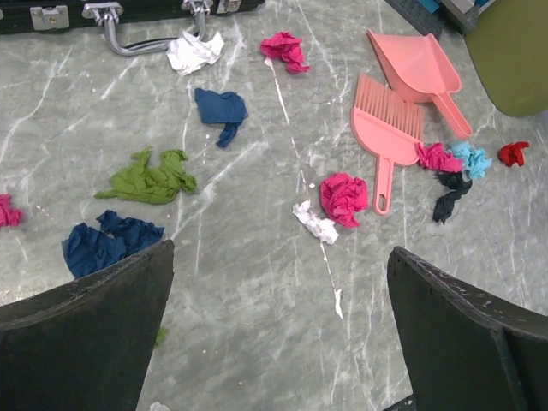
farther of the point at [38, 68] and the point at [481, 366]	point at [38, 68]
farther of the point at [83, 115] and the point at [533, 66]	point at [533, 66]
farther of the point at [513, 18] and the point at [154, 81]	point at [513, 18]
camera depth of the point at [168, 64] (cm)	39
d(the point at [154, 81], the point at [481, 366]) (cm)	38
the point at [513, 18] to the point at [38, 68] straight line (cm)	67
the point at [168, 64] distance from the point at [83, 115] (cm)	10
